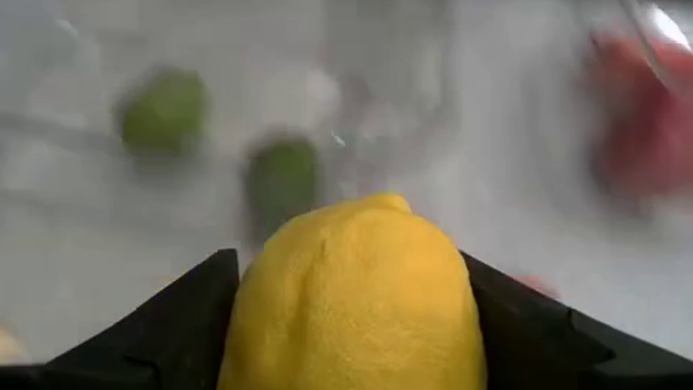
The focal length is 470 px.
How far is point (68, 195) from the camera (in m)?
0.278
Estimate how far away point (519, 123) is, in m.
0.337
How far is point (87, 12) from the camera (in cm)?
37.4
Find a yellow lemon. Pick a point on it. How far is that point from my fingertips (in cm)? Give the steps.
Where the fingertips would meet: at (334, 270), depth: about 10.9 cm
Yellow lemon: at (353, 318), depth: about 7.2 cm
Forward = object depth - fingertip depth = 7.2 - 10.9 = -3.7 cm
Right of the fingertips: about -0.1 cm
Down from the fingertips: about 0.1 cm
Distance = sqrt(forward^2 + right^2 + down^2) = sqrt((-3.7)^2 + (-0.1)^2 + 0.1^2) = 3.7 cm
